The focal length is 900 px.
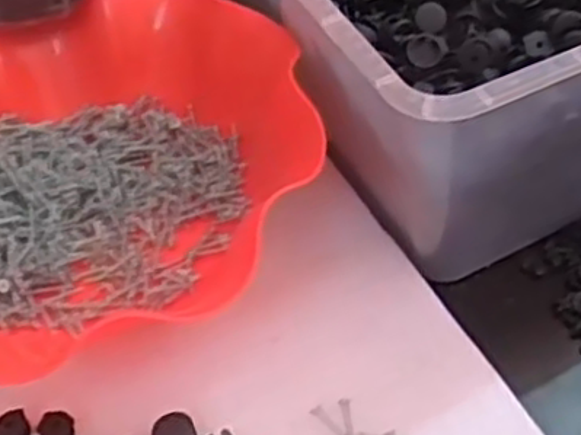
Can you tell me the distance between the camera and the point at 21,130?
0.478 meters

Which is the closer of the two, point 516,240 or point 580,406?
point 580,406

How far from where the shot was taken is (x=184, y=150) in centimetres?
47.7

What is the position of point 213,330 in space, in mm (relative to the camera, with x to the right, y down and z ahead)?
(-34, 50, 417)

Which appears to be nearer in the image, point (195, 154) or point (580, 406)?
point (580, 406)

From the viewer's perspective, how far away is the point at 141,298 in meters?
0.426

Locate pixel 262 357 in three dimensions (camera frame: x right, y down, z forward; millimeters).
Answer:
(-11, 61, 405)

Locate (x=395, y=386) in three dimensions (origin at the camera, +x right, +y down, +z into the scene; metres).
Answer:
(0.045, 0.071, 0.384)

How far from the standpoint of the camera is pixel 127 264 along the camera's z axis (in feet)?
1.451

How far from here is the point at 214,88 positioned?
47.7 cm

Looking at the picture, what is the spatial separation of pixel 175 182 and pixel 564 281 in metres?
0.199

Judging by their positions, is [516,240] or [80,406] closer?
[80,406]

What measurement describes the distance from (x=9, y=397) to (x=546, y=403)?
0.229 meters

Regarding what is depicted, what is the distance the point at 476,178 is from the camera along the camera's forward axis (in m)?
0.375

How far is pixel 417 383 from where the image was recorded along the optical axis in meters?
0.384

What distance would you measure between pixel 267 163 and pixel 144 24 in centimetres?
11.4

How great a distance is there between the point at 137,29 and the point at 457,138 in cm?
22.1

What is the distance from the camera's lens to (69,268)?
0.440 m

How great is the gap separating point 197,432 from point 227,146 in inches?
5.93

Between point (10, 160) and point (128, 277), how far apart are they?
0.293ft

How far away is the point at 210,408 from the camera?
393 mm
